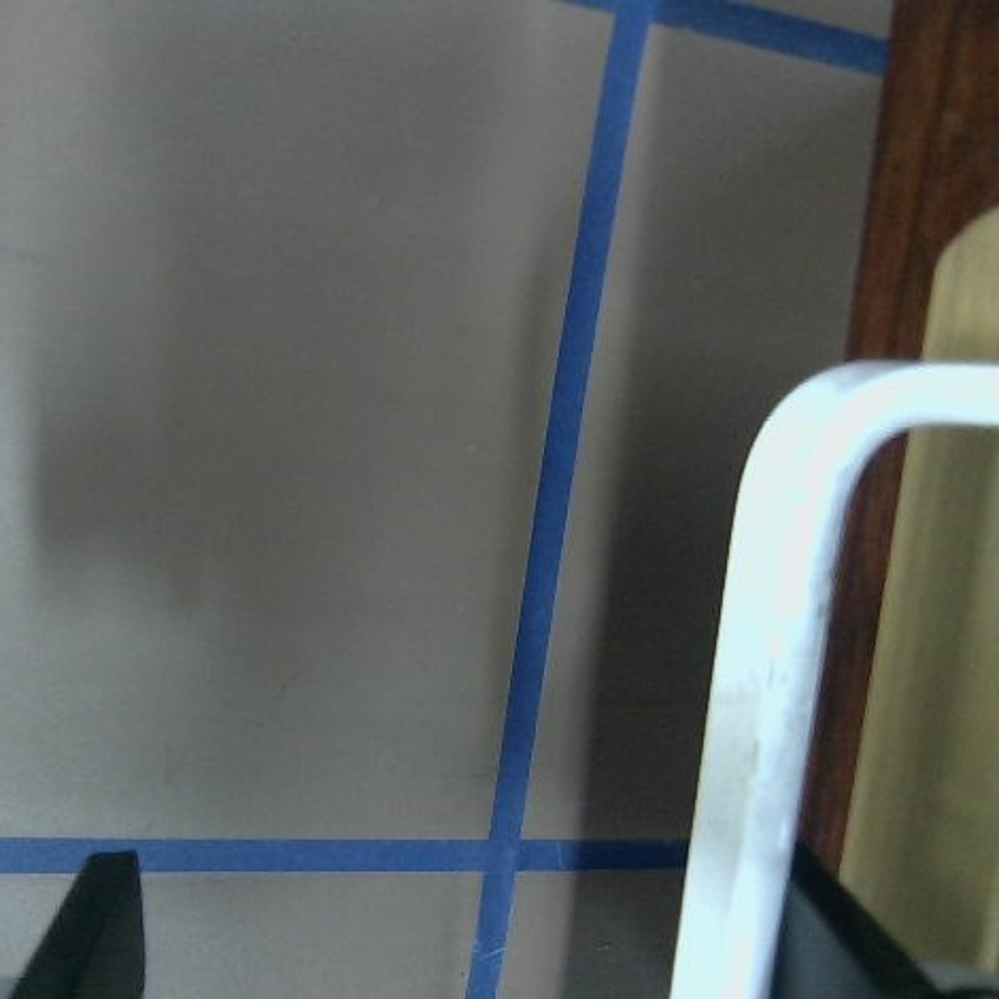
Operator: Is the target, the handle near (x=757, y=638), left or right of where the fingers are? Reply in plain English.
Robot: Horizontally, the handle near (x=757, y=638) is offset from the gripper to the right.
